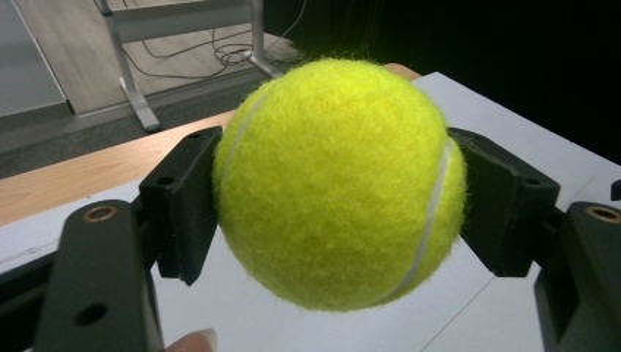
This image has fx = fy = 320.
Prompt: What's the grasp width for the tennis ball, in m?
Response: 0.068 meters

